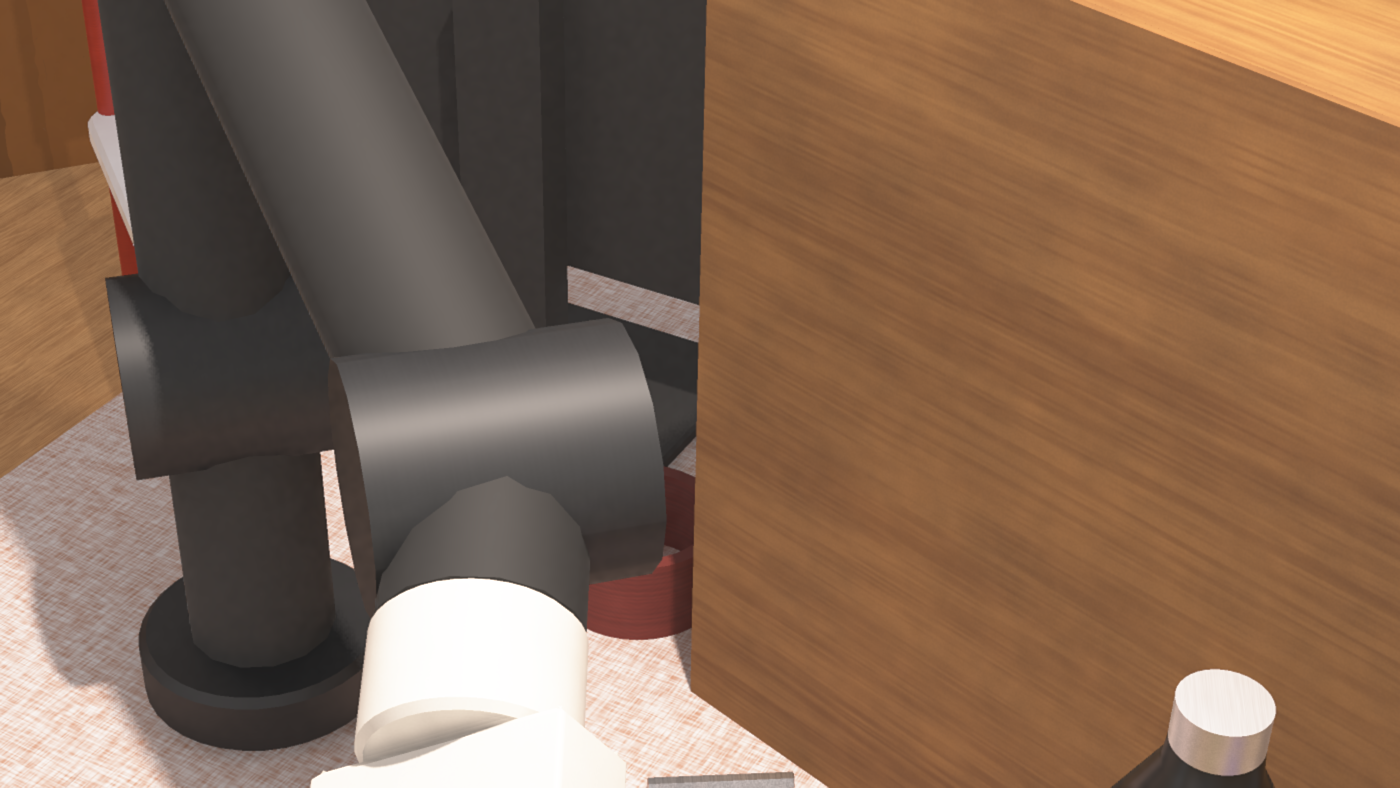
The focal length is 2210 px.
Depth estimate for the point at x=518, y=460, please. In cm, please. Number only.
75.1
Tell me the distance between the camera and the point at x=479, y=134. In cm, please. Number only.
123.4
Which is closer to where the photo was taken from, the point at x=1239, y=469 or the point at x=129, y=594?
point at x=1239, y=469
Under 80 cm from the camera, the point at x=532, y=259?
No
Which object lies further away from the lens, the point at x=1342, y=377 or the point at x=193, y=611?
point at x=193, y=611
